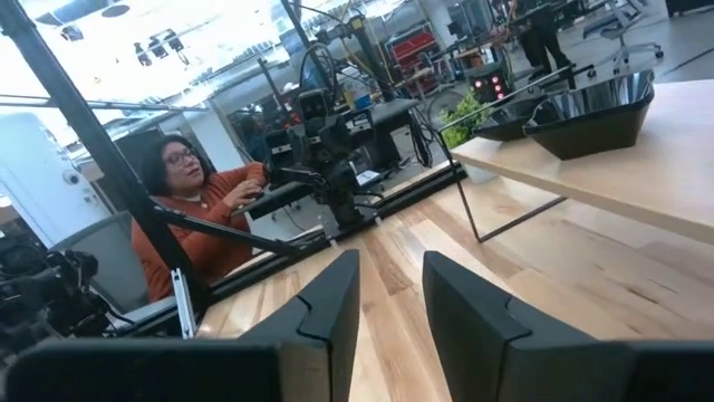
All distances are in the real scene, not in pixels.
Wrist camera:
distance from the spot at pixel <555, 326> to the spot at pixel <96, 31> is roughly 181.4 in
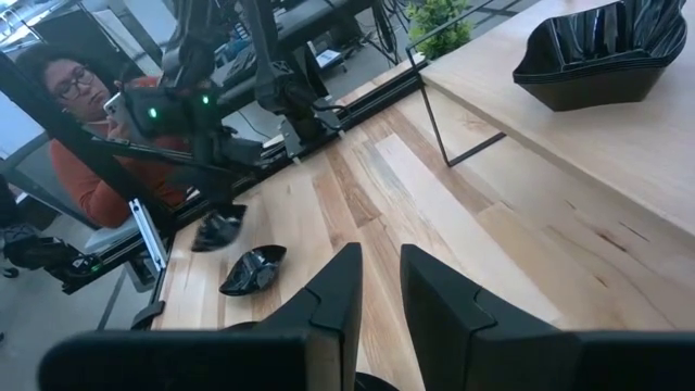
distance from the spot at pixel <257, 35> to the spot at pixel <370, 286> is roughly 18.1 in
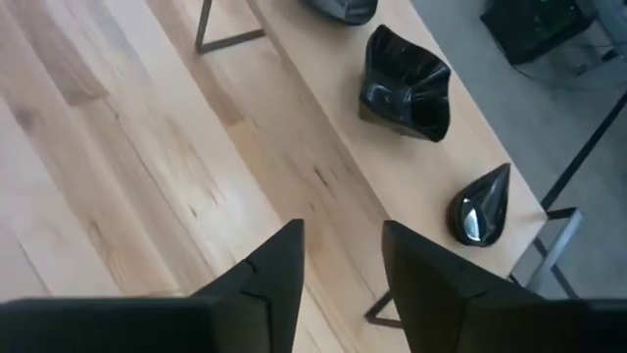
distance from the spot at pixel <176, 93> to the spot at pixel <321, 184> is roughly 8.7 in
